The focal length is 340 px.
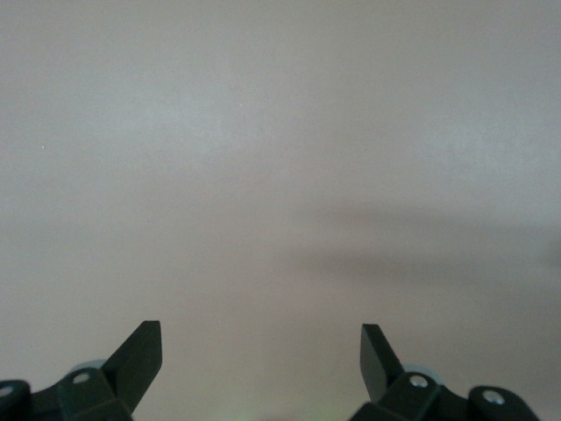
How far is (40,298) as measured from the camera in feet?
2.158

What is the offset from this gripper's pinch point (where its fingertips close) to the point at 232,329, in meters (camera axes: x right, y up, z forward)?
(-0.088, -0.163, 0.499)

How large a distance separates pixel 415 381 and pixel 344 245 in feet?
1.751

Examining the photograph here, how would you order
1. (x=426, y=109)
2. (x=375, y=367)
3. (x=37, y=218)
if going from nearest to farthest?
(x=375, y=367) → (x=426, y=109) → (x=37, y=218)

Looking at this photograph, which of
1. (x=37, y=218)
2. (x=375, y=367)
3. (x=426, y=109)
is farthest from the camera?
(x=37, y=218)

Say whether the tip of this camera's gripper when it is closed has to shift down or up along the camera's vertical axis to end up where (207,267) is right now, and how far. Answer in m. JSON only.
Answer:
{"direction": "down", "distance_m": 0.038}

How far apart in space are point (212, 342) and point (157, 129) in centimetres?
41.8

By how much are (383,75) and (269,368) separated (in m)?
0.590

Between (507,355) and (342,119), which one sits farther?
(507,355)

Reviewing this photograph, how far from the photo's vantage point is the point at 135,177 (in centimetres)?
61.8

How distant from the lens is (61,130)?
0.607m

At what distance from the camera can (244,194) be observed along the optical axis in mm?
621

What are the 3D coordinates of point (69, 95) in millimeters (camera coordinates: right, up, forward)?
(-379, 211, 597)

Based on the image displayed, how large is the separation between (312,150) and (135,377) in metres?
0.525

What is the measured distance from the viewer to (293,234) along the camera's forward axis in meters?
0.631

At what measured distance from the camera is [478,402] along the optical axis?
95 mm

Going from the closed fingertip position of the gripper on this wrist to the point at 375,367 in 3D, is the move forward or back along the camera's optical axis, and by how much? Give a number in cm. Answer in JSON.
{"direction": "back", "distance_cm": 3.8}

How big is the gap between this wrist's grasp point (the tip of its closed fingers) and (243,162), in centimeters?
47.8

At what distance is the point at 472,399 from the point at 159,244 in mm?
612

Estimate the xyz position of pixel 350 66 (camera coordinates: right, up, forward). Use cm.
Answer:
(11.6, 25.5, 58.4)

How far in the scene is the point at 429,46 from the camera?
0.577 meters

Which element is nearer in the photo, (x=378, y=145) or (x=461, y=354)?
(x=378, y=145)

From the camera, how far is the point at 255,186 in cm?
61.8

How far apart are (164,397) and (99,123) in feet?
1.809

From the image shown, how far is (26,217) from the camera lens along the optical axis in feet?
2.074

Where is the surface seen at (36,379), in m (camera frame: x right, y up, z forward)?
(-0.502, -0.335, 0.685)

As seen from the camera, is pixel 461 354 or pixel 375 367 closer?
pixel 375 367
